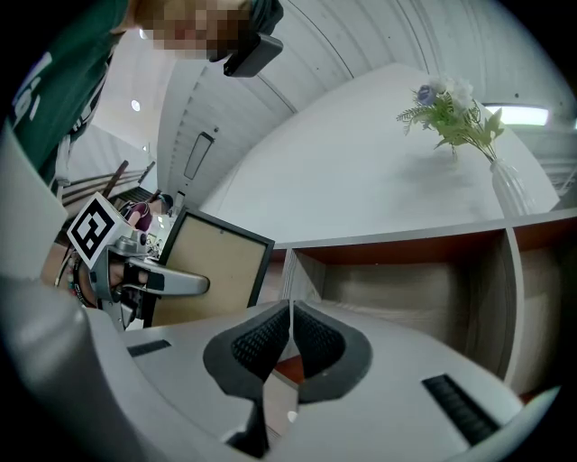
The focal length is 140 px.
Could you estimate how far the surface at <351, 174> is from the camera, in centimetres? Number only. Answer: 42.4
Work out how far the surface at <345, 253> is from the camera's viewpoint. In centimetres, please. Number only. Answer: 22.3
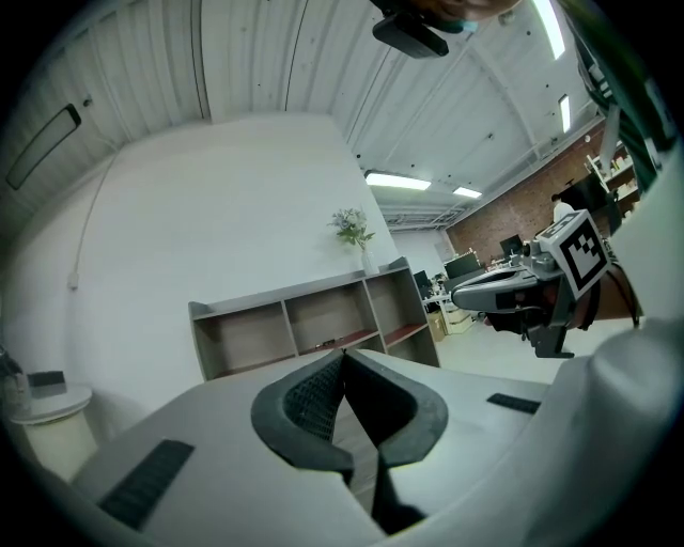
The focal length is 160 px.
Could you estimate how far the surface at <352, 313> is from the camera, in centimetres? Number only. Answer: 74.6
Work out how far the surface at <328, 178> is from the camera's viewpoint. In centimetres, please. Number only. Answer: 96.7
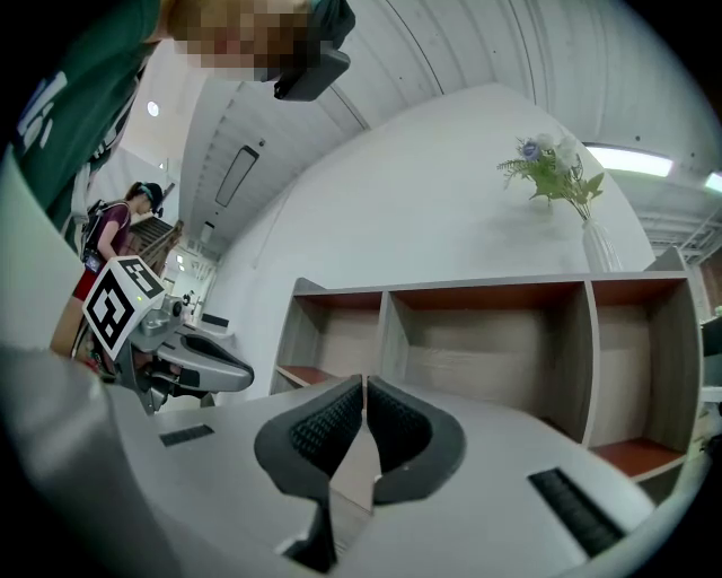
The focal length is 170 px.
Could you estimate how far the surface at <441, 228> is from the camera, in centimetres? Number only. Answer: 47.1
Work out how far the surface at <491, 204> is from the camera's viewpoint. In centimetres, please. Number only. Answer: 39.8
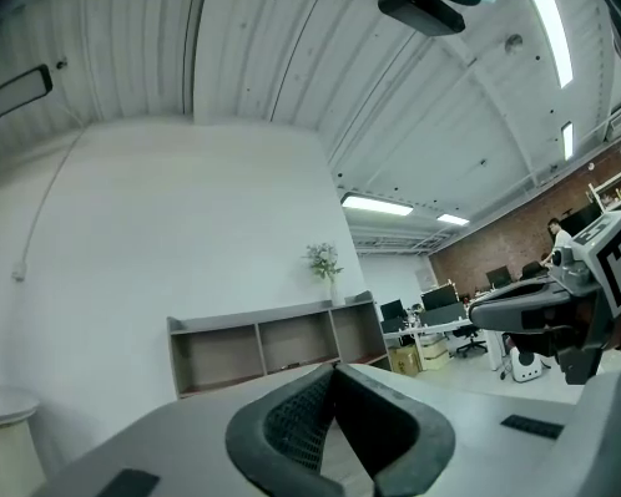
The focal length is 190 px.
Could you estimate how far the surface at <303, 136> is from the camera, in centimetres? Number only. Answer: 171.5
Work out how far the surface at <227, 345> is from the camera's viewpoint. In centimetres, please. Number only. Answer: 74.3
